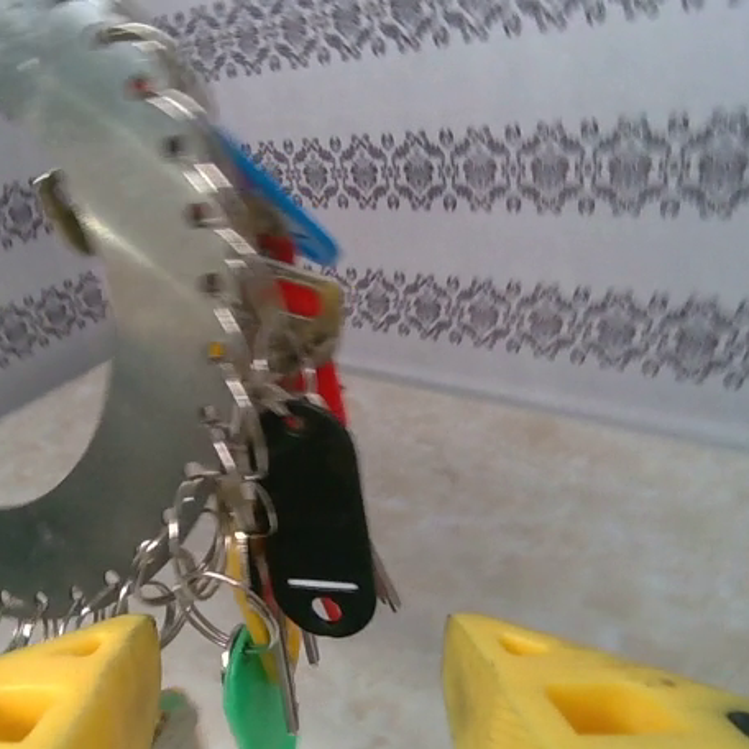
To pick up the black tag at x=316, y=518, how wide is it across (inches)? I'd estimate 0.7 in.
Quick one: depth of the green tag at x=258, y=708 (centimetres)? It's 13.4 cm away.
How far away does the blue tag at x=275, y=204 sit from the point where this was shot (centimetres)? The depth is 11.8 cm.
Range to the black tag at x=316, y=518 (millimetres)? 118 mm, roughly.
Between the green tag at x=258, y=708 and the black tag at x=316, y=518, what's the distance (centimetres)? Roughly 4.7 cm.
